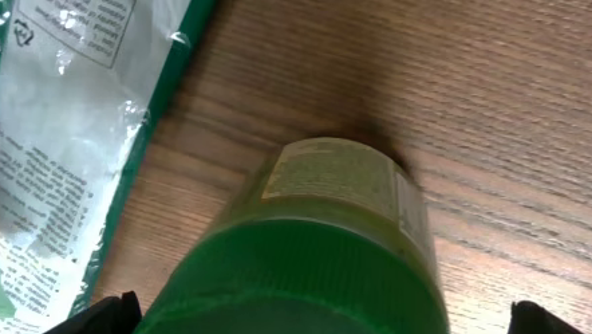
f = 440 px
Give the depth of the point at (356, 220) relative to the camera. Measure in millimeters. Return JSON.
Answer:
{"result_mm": 87}
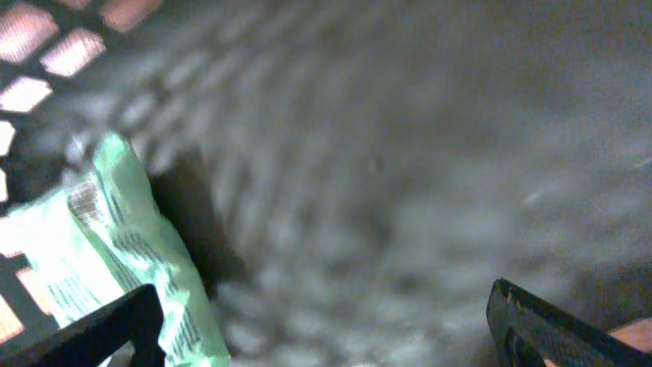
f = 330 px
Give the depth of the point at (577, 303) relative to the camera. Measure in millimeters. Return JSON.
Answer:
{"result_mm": 164}
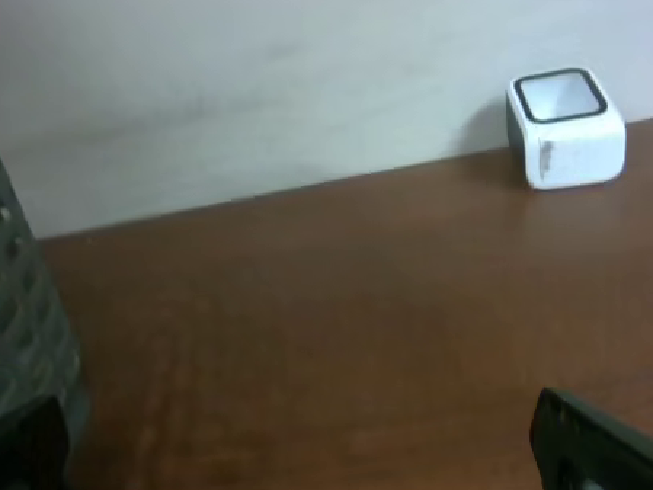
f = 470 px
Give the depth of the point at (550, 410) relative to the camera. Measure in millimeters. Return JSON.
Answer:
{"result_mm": 91}
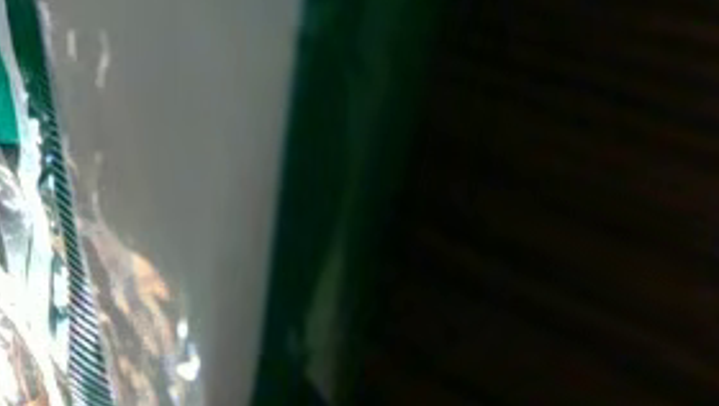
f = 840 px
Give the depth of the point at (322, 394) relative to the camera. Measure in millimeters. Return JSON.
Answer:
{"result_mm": 63}
